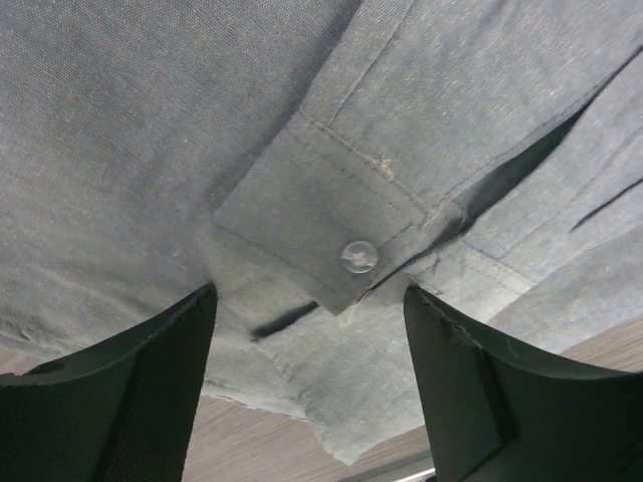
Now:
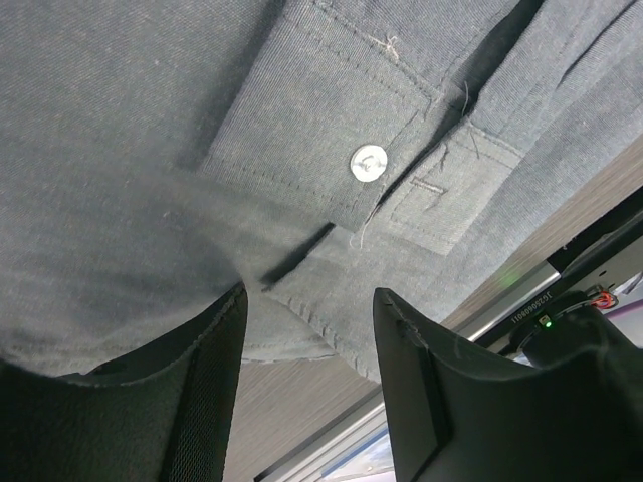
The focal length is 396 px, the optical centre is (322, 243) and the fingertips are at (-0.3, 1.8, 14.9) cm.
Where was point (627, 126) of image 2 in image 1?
out of view
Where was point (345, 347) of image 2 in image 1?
[316, 418]
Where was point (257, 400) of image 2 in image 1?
[240, 445]
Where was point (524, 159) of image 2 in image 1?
[537, 287]
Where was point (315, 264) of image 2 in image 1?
[305, 331]
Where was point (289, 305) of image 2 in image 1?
[274, 361]
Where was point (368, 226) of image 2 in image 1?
[357, 310]
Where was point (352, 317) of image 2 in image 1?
[330, 390]
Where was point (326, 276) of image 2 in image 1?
[314, 344]
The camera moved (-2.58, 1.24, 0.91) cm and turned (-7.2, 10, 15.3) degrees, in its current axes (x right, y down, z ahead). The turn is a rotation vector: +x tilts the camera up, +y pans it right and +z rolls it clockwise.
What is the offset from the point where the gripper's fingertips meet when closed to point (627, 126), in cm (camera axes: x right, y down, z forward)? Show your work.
Same point in image 1: out of view, so can't triangulate
Depth ≈ 15.6 cm
Right of the camera ≈ 12.2 cm
Down from the camera ≈ -4.7 cm
From the fingertips = (right, down, depth) − fingertips = (12.2, -4.7, 15.6) − (-0.3, 1.8, 14.9) = (12.5, -6.5, 0.7) cm
Between the fingers? no
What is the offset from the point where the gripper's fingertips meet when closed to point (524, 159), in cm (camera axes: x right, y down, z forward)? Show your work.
Same point in image 1: (537, 287)
Lens distortion: small
Corrected for the turn = (537, 287) rotated by (7.2, -10, -15.3) degrees = (453, 191)
Disparity in x = 453 − 524 = -71 px
Pixels from centre = 453 − 322 = 131 px
Depth = (focal length × move right − pixels from centre × move ahead) / disparity = (396 × (-2.58) − 131 × 0.91) / (-71) = (-1021.68 − 119.21) / (-71) = -1140.89 / (-71) = 16.1 cm
Right of the camera = (x − centre x) × depth / focal length = (524 − 322) × 16.1 / 396 = 8.2 cm
Down from the camera = (y − centre y) × depth / focal length = (159 − 243) × 16.1 / 396 = -3.4 cm
From the fingertips = (right, down, depth) − fingertips = (8.2, -3.4, 16.1) − (-0.3, 1.8, 14.9) = (8.5, -5.2, 1.2) cm
Between the fingers? no
